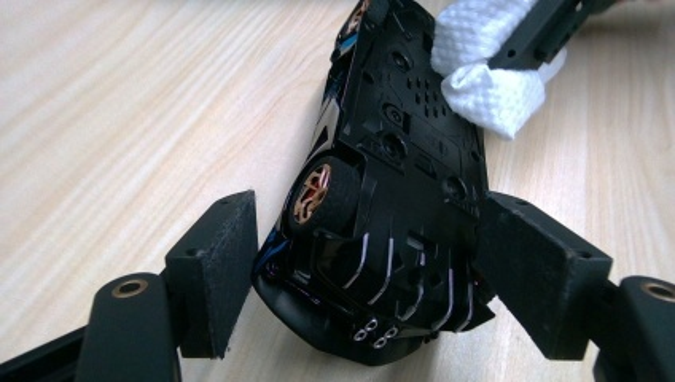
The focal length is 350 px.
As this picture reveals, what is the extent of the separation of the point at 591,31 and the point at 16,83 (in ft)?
1.099

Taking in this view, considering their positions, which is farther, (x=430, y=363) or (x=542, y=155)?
(x=542, y=155)

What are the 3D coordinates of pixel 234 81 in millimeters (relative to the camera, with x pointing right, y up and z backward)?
(-56, 59, -186)

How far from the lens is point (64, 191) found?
0.492 feet

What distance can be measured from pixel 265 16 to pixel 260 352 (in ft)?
0.634

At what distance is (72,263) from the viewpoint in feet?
0.438

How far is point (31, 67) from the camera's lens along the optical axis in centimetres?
18.9

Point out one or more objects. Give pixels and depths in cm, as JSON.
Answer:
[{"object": "gold-spoked wheel", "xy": [322, 191], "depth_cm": 7.7}, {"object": "black toy car", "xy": [390, 198], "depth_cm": 8.4}, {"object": "wooden table", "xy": [120, 102], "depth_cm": 17.7}]

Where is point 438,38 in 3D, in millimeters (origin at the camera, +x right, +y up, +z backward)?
(34, 52, -117)

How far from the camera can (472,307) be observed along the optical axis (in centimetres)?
8.6

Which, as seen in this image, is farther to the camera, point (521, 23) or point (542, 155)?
point (542, 155)

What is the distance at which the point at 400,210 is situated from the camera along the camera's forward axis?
8.4 centimetres

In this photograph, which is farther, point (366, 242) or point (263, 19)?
point (263, 19)

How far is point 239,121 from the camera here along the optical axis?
0.172 m

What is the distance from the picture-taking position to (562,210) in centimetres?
14.9

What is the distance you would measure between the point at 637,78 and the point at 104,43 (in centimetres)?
30.7

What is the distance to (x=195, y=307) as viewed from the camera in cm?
6.7

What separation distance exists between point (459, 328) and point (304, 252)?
4.5cm
